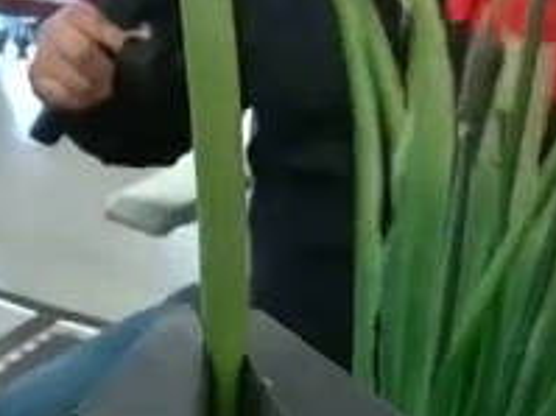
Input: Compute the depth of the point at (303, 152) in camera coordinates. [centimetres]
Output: Depth: 78.3 cm.
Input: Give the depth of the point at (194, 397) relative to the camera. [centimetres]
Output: 8.0 cm.
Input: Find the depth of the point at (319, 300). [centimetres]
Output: 77.9 cm from the camera.
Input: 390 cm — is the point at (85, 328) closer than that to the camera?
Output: yes
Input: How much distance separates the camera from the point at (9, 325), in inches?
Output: The point at (9, 325) sits about 102.7 in away.
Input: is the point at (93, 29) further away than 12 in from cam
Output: yes
